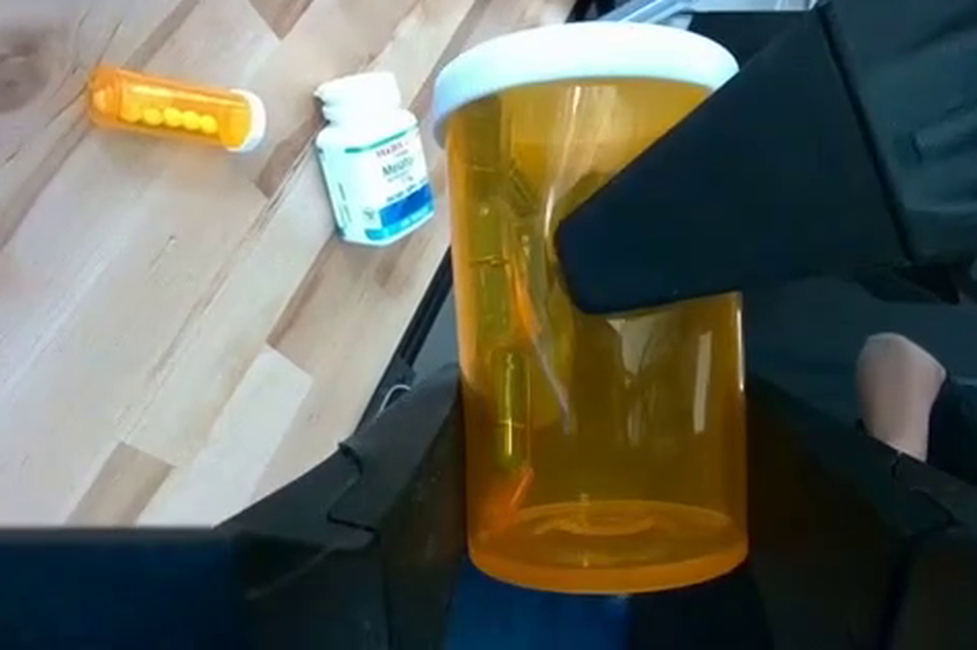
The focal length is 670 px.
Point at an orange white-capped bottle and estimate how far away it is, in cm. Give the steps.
Position in the image: (139, 102)
Endpoints: (171, 138), (182, 81)
Apparent size = sqrt((182 - 171)**2 + (138 - 81)**2) = 58 px
Actual size ~ 2.3 cm
Distance from the camera = focal length * actual size / apparent size = 670 * 2.3 / 58 = 26.6 cm
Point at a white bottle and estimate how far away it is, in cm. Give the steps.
Position in the image: (369, 143)
Endpoints: (353, 75), (389, 243)
Apparent size = sqrt((389 - 353)**2 + (243 - 75)**2) = 172 px
Actual size ~ 8.8 cm
Distance from the camera = focal length * actual size / apparent size = 670 * 8.8 / 172 = 34.3 cm
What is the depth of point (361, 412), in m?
0.41
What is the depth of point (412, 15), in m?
0.41
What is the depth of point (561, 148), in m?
0.09
